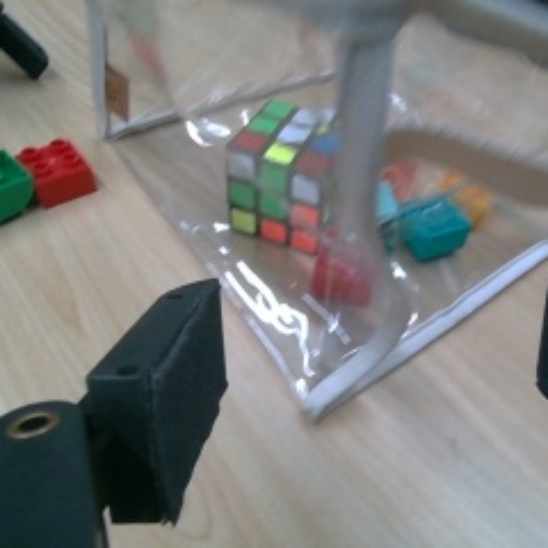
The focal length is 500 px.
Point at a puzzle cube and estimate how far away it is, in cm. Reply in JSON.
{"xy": [281, 151], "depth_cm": 25.2}
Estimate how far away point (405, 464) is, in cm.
21.3
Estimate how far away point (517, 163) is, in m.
0.131
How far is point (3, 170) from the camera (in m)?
0.278
